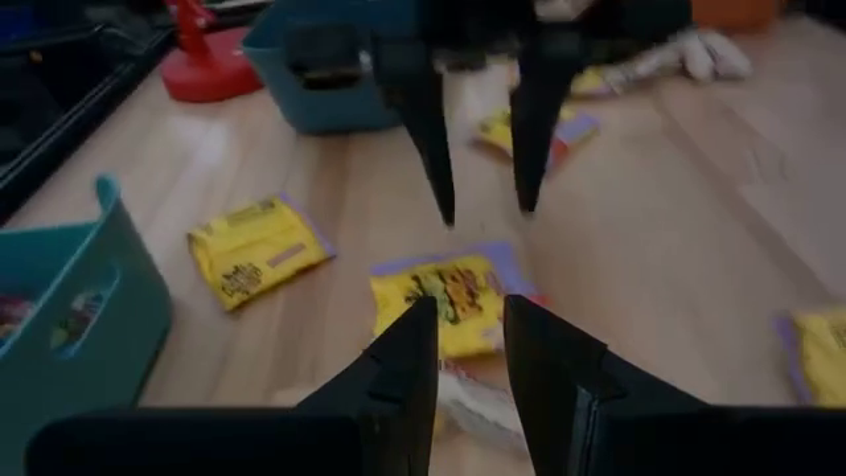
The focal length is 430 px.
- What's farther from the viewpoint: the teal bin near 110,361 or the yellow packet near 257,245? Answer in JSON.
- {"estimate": "yellow packet"}
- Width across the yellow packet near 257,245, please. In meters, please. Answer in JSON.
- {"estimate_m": 0.071}
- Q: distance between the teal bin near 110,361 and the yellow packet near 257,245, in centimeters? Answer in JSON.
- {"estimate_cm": 9.9}
